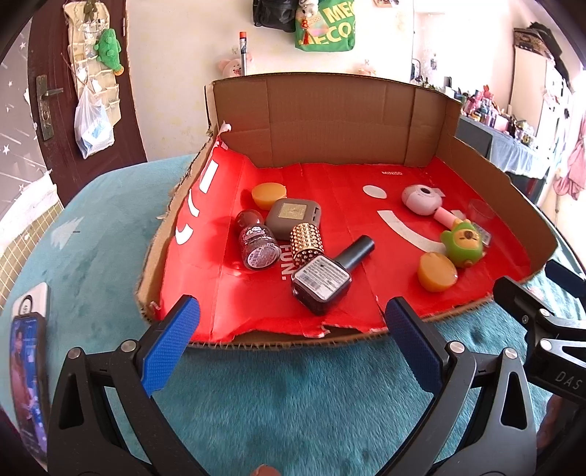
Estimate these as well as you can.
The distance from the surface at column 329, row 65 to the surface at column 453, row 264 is 1313 mm.
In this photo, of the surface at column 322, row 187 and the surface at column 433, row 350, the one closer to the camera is the surface at column 433, row 350.
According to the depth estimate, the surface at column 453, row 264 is 159 mm from the camera.
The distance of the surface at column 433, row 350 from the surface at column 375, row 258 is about 130 mm.
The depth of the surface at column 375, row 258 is 188 mm.
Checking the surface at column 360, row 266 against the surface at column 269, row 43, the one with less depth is the surface at column 360, row 266.
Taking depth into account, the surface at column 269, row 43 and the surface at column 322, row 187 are 1156 mm apart.
